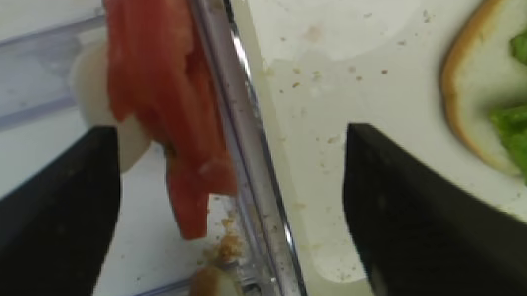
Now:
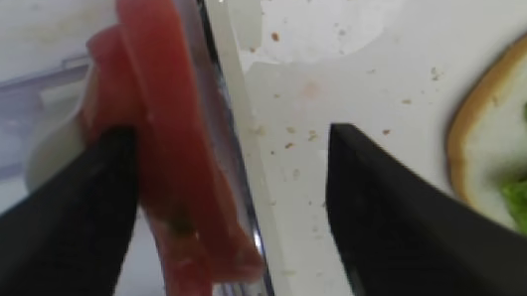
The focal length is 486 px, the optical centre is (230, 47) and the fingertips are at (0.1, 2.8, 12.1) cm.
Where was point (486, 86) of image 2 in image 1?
[473, 25]
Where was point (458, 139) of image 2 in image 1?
[450, 75]
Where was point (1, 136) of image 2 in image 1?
[44, 76]
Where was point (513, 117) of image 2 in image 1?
[499, 52]
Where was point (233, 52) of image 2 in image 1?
out of view
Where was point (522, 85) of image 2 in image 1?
[506, 22]
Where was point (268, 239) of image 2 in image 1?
[281, 172]
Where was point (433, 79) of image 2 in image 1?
[425, 22]
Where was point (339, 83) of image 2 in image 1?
[339, 27]
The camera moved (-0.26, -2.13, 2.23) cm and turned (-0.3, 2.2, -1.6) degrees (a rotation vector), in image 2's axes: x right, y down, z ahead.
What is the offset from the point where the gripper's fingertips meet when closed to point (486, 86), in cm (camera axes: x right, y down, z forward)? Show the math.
Match in image 1: (473, 25)
Lens distortion: small
Corrected for the turn = (473, 25) rotated by (0.3, -2.2, 1.6) degrees = (451, 29)
Shift in y = 29 − 86 = -57 px
Pixels from centre = 29 − 47 = -18 px
Depth = (focal length × move down − pixels from centre × move ahead) ÷ shift = (486 × (-2.13) − (-18) × 2.23) ÷ (-57) = (-1035.18 − (-40.14)) ÷ (-57) = -995.04 ÷ (-57) = 17.5 cm
Right of the camera = (x − centre x) × depth ÷ focal length = (486 − 230) × 17.5 ÷ 486 = 9.2 cm
Down from the camera = (y − centre y) × depth ÷ focal length = (86 − 47) × 17.5 ÷ 486 = 1.4 cm
From the fingertips = (right, down, depth) − fingertips = (9.2, 1.4, 17.5) − (0.1, 2.8, 12.1) = (9.1, -1.4, 5.4) cm
If I closed now, would that point be between the fingertips? no
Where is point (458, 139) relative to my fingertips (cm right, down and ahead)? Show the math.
Match in image 1: (450, 75)
Lens distortion: small
Corrected for the turn = (450, 75) rotated by (0.3, -2.2, 1.6) degrees = (427, 78)
Shift in y = 78 − 139 = -61 px
Pixels from centre = 78 − 47 = 31 px
Depth = (focal length × move down − pixels from centre × move ahead) ÷ shift = (486 × (-2.13) − 31 × 2.23) ÷ (-61) = (-1035.18 − 69.13) ÷ (-61) = -1104.31 ÷ (-61) = 18.1 cm
Right of the camera = (x − centre x) × depth ÷ focal length = (458 − 230) × 18.1 ÷ 486 = 8.5 cm
Down from the camera = (y − centre y) × depth ÷ focal length = (139 − 47) × 18.1 ÷ 486 = 3.4 cm
From the fingertips = (right, down, depth) − fingertips = (8.5, 3.4, 18.1) − (0.1, 2.8, 12.1) = (8.4, 0.6, 6.0) cm
If I closed now, would that point be between the fingertips? no
